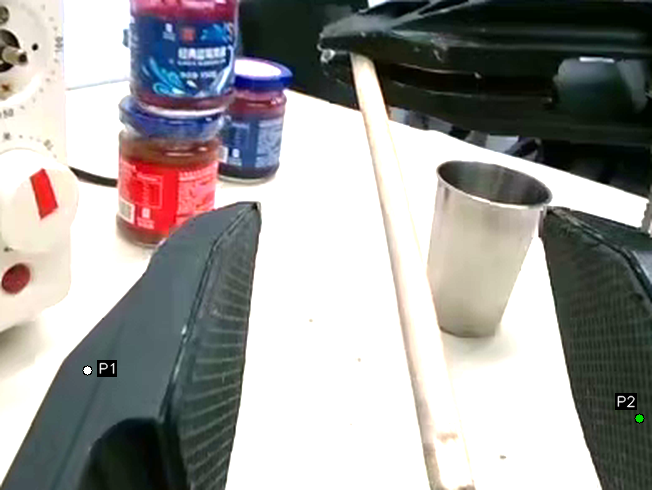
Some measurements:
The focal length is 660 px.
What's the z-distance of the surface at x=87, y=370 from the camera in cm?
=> 6.7
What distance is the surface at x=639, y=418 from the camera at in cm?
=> 7.0
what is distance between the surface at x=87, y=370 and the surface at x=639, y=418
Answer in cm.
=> 5.7
